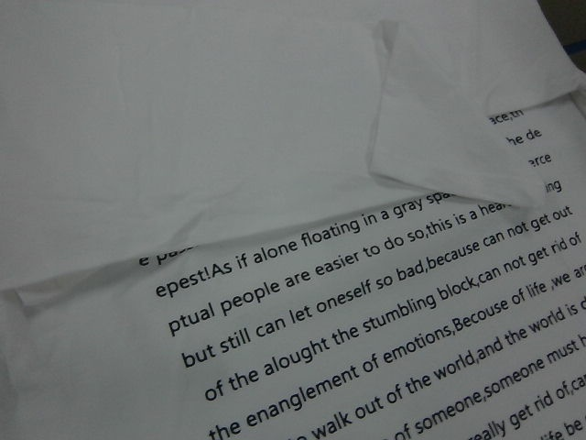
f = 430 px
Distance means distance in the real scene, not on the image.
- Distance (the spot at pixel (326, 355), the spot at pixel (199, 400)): 7.9 centimeters.
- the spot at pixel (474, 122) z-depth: 31.9 centimeters.
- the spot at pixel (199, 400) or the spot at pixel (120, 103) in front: The spot at pixel (199, 400).
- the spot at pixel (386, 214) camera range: 29.1 centimeters.
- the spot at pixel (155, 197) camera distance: 27.1 centimeters.
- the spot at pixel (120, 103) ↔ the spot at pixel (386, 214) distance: 19.5 centimeters.
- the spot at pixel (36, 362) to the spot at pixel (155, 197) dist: 11.4 centimeters.
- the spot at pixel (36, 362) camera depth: 23.7 centimeters.
